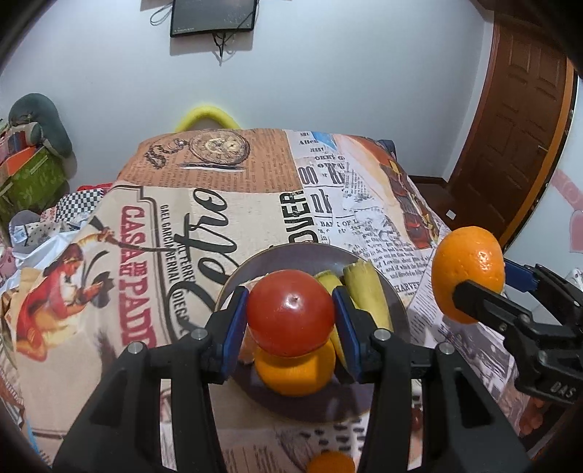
closest to lens, the tabletop at <255, 175> or the smaller red tomato at <291, 311> - The smaller red tomato.
more distant of the dark plate at <395, 298> / the surface at <411, 139> - The surface at <411, 139>.
measured depth of the surface at <300, 96> - 41.5in.
